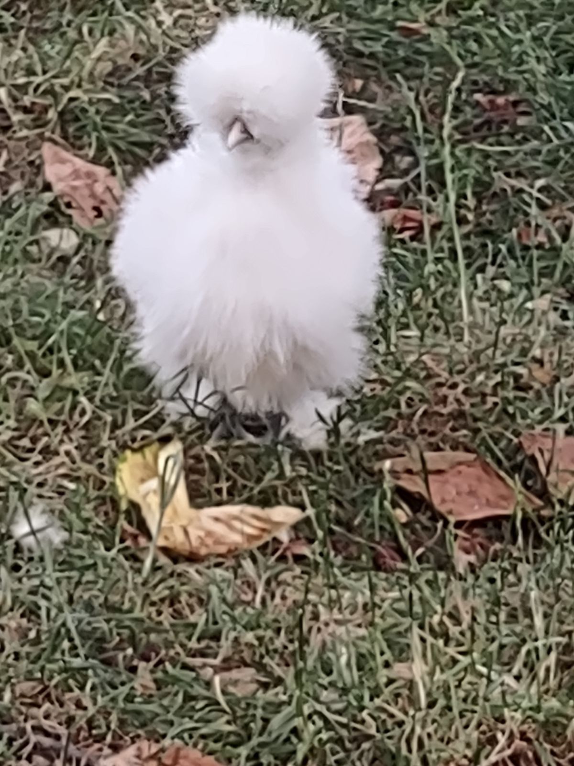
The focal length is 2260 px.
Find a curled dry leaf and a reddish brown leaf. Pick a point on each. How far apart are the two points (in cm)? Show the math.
Curled dry leaf: pixel (191, 523), depth ≈ 123.1 cm
Reddish brown leaf: pixel (458, 484), depth ≈ 125.8 cm
Difference in the image plane ≈ 14.9 cm
Depth difference = 125.8 - 123.1 = 2.7 cm
Straight-line distance = √(difference in the image plane² + depth difference²) = √(14.9² + 2.7²) = 15.1 cm
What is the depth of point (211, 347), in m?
1.19
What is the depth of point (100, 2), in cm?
153.8
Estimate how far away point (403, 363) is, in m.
1.33
